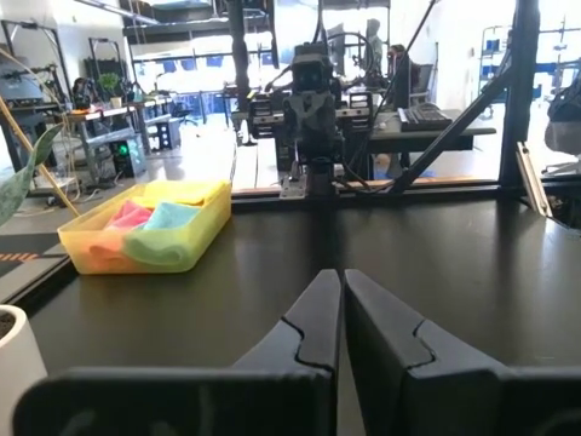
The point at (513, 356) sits 31.3 centimeters from the camera.
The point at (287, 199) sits 70.4 centimeters from the camera.
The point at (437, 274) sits 44.3 centimeters from the camera.
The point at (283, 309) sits 40.9 centimeters from the camera.
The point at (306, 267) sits 49.0 centimeters from the camera.
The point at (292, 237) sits 57.8 centimeters from the camera.
